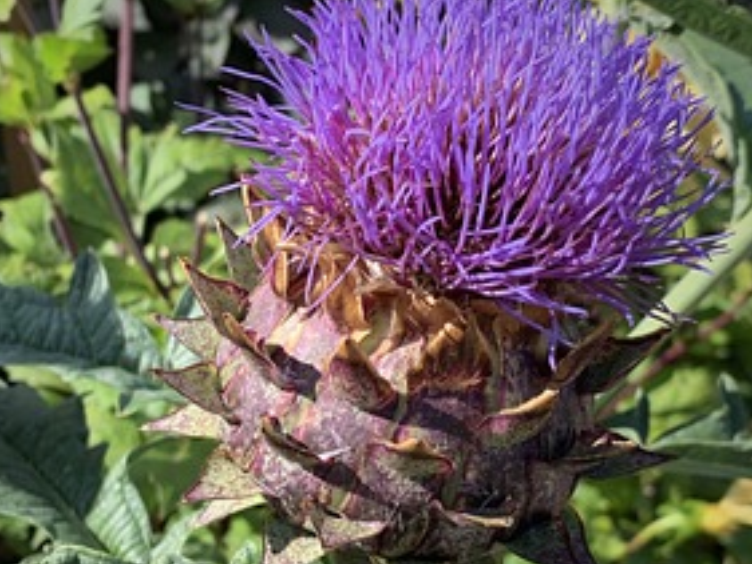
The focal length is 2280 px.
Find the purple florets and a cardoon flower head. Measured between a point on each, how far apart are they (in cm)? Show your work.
Purple florets: pixel (477, 145), depth ≈ 37.8 cm
Cardoon flower head: pixel (440, 282), depth ≈ 36.9 cm
Difference in the image plane ≈ 2.4 cm
Depth difference = 37.8 - 36.9 = 0.9 cm
Total distance = √(difference in the image plane² + depth difference²) = √(2.4² + 0.9²) = 2.6 cm
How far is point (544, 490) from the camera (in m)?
0.370
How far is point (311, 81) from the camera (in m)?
0.381
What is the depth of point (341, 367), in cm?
36.8
